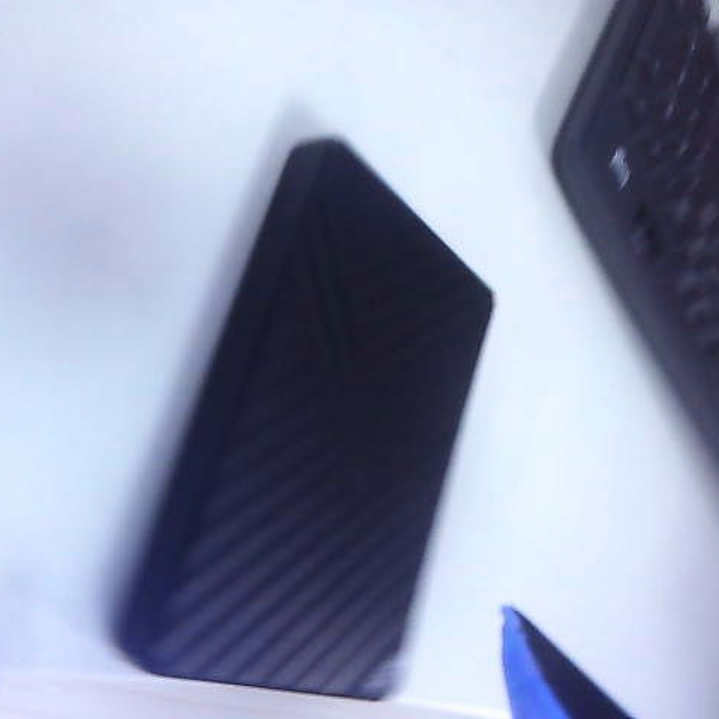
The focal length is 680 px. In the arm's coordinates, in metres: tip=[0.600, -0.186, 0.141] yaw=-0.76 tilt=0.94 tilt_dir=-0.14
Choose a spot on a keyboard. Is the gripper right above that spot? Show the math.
Keyboard: at (679, 253)
Spot straight below the gripper: (68, 558)
Error right in the image ≈ 0.249 m
Error up in the image ≈ 0.085 m
Image right, in the arm's axes = (cos(yaw), sin(yaw)) = (cos(-0.76), sin(-0.76)) = (0.725, -0.689)
Image up, in the arm's axes = (-sin(yaw), cos(yaw)) = (0.689, 0.725)
Move = error right × image right + error up × image up = 0.249 × (0.725, -0.689) + 0.085 × (0.689, 0.725) = (0.239, -0.110) m
New position = tip + move = (0.600, -0.186) + (0.239, -0.110) = (0.839, -0.296) m
Distance to move = √(0.239² + (-0.110)²) = 0.263 m
Lined up (within 0.02 m)? 0.263 ≥ 0.02, so no
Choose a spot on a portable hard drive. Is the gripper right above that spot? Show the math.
Portable hard drive: at (321, 436)
Spot straight below the gripper: (68, 558)
Error right in the image ≈ 0.052 m
Error up in the image ≈ 0.021 m
Image right, in the arm's axes = (cos(yaw), sin(yaw)) = (cos(-0.76), sin(-0.76)) = (0.725, -0.689)
Image up, in the arm's axes = (-sin(yaw), cos(yaw)) = (0.689, 0.725)
Move = error right × image right + error up × image up = 0.052 × (0.725, -0.689) + 0.021 × (0.689, 0.725) = (0.052, -0.021) m
New position = tip + move = (0.600, -0.186) + (0.052, -0.021) = (0.652, -0.207) m
Distance to move = √(0.052² + (-0.021)²) = 0.056 m
Lined up (within 0.02 m)? 0.056 ≥ 0.02, so no
